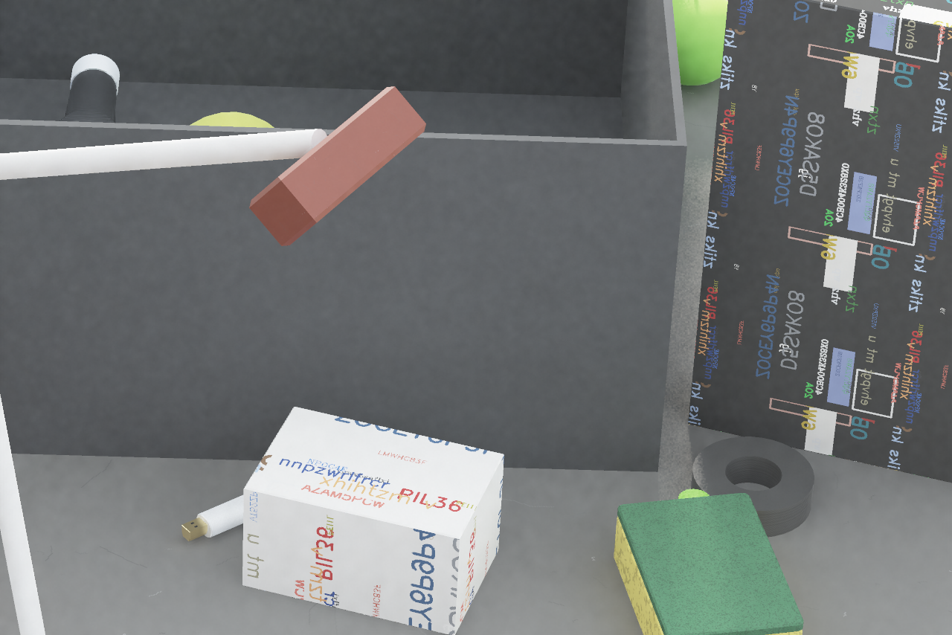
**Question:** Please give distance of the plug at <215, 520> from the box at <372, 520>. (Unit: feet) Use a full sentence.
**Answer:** In the real scene, the plug at <215, 520> and the box at <372, 520> are separated by 0.4 feet, point to point.

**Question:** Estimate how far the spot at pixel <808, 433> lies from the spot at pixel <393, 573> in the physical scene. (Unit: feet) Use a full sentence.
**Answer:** Going straight from the spot at pixel <393, 573> to the spot at pixel <808, 433> covers 0.9 feet.

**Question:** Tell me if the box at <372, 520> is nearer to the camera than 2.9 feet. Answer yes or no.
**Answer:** no

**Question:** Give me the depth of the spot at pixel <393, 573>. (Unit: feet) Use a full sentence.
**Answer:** The distance from the camera to the spot at pixel <393, 573> is 6.9 feet.

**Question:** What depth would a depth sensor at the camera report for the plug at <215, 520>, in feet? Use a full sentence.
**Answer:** In camera coordinates, the plug at <215, 520> has a depth of 7.1 feet.

